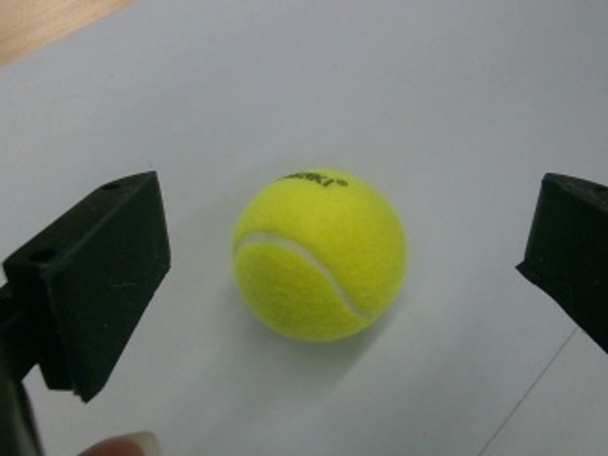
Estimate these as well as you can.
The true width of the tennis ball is 6.1 cm.
